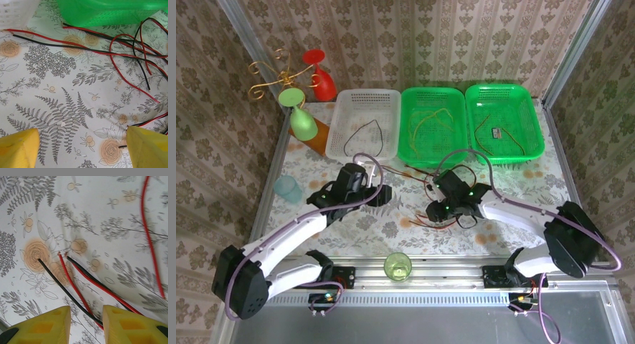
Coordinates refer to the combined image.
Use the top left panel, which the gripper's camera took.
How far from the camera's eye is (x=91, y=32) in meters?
0.264

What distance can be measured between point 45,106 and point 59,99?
24mm

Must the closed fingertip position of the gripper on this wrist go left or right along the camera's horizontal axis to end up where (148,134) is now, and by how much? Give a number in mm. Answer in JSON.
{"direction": "right", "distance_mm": 38}

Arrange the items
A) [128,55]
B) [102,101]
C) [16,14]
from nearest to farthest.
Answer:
[16,14] → [102,101] → [128,55]

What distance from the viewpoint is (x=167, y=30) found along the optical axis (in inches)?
13.75

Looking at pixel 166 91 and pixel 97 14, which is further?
pixel 166 91

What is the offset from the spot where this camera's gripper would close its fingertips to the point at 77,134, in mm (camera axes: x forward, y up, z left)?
(117, -44, 10)

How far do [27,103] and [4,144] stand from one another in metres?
0.132

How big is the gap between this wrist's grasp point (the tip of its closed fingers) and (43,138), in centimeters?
12.3

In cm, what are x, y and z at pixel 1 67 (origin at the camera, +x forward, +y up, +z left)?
(19.7, 2.5, 12.1)

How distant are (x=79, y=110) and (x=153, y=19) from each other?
29.9cm

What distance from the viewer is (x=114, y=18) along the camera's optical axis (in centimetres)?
24.6

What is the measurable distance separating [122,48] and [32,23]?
0.596ft

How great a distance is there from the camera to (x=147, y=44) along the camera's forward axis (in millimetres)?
310

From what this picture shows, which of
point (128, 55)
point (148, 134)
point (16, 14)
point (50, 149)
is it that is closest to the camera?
point (148, 134)

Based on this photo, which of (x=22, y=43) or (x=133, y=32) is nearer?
(x=22, y=43)

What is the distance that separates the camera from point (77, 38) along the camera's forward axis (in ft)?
0.839

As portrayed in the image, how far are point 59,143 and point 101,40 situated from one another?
0.203m

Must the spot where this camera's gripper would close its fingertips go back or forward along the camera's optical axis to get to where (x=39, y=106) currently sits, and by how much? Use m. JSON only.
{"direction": "forward", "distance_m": 0.108}

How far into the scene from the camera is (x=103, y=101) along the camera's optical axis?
24.2cm

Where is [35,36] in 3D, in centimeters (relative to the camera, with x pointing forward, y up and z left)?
(22.7, 8.0, 8.1)

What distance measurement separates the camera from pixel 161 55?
1.036 ft

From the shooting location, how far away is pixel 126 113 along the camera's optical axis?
251 millimetres

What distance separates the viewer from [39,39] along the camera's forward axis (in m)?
0.229

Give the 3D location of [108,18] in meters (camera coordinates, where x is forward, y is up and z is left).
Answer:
(0.238, 0.114, -0.043)

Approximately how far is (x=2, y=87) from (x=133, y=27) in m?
0.296
